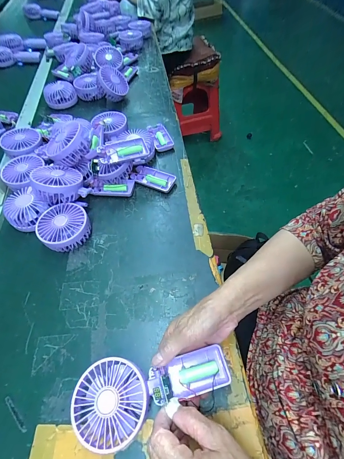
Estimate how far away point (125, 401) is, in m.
0.266
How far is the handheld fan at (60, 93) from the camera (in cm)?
70.9
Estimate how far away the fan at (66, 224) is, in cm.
43.1
